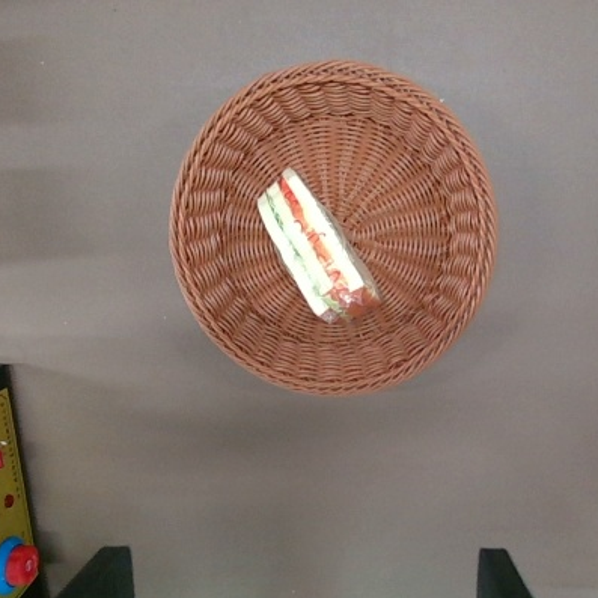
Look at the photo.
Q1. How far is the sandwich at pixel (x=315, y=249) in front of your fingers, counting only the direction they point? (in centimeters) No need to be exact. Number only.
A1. 34

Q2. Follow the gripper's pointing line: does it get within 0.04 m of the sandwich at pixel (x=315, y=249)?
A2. No.

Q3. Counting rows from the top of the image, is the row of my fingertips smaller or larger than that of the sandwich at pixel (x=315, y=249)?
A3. Larger.

